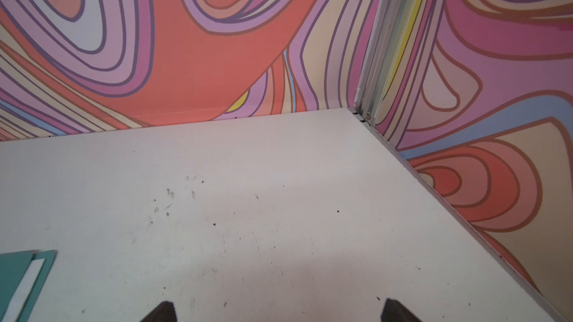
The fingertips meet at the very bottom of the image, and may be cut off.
Is the tool tip left of the thin white strip @ <17, 301>? Format: JSON
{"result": false}
In the direction the gripper is pointing, how far off is the thin white strip @ <17, 301> in centimetres? Format: JSON
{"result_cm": 5.8}
